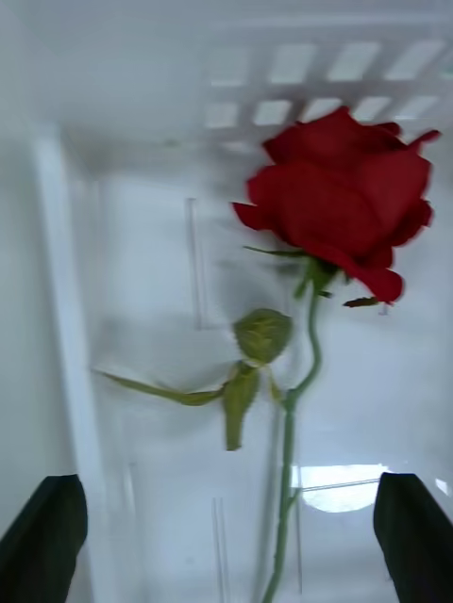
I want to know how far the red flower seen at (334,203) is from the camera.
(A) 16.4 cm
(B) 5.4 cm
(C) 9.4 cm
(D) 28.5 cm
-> A
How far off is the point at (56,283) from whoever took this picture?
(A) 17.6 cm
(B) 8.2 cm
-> A
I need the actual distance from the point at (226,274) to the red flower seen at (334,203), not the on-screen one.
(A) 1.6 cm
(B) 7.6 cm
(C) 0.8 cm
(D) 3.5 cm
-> B
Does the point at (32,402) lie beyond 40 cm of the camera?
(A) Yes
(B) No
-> B
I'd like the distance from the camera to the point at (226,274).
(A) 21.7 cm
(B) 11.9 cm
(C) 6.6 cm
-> A
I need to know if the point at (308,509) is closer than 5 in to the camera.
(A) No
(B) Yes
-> A
